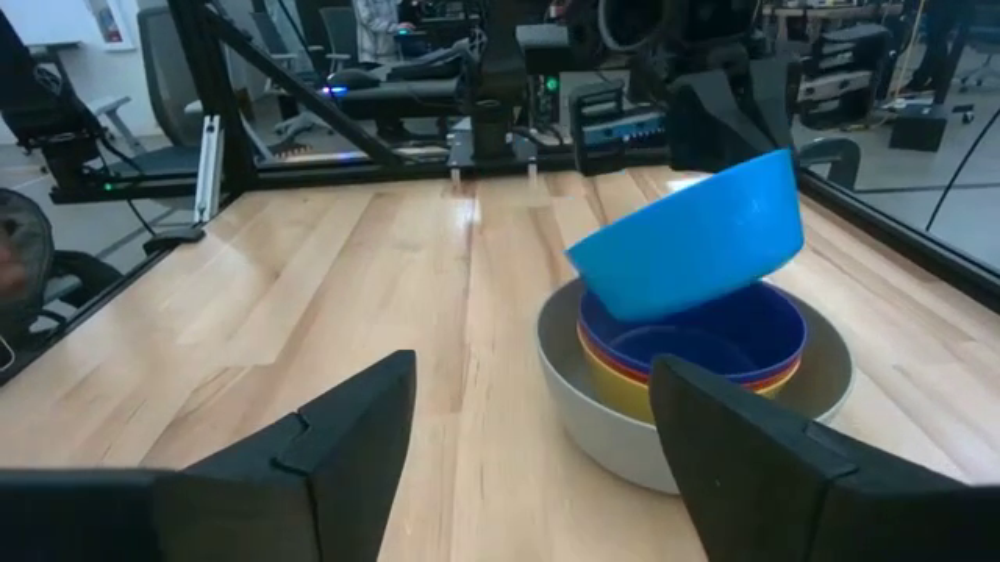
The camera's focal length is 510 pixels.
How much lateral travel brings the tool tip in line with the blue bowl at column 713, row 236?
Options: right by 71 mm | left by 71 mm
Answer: right by 71 mm
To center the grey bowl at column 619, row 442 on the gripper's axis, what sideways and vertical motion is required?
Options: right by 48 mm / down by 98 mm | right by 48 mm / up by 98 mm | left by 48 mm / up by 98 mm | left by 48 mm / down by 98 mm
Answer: right by 48 mm / down by 98 mm
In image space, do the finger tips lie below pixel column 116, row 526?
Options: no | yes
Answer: no
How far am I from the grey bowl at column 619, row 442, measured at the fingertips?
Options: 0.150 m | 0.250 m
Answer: 0.150 m
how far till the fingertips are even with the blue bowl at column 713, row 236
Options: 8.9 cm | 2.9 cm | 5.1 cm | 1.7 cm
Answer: 8.9 cm
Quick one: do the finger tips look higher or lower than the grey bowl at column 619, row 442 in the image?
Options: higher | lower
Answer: higher
